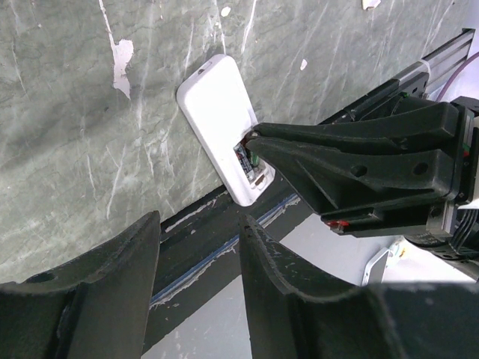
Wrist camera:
Q: lateral offset of the battery @ x=239, y=151 from the end effector's fingertips.
right by 2.7 cm

Could you estimate how far the battery @ x=239, y=151 is from the camera?
25.2 cm

